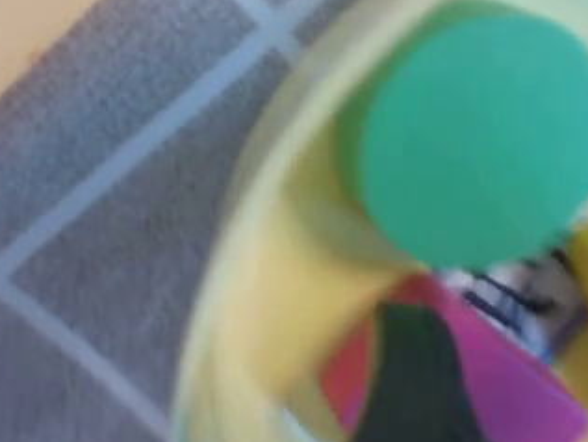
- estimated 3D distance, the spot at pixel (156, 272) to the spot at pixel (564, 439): 58 mm
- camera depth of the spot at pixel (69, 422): 155 mm
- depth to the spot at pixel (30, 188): 141 mm
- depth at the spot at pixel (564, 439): 153 mm
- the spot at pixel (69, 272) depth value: 146 mm
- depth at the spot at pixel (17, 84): 134 mm
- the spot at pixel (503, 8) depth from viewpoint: 135 mm
